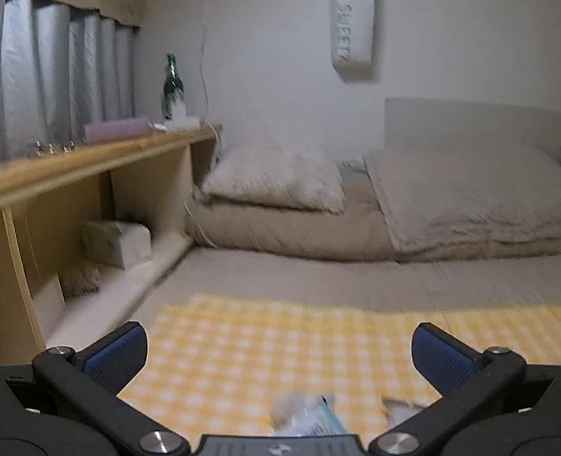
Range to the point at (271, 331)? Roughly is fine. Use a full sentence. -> The camera depth at the point at (271, 331) is 68 centimetres.
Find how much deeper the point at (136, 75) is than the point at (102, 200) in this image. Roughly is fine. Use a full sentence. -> The extra depth of the point at (136, 75) over the point at (102, 200) is 29 centimetres.
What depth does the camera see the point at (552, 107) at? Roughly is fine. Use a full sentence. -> The point at (552, 107) appears at a camera distance of 120 centimetres.
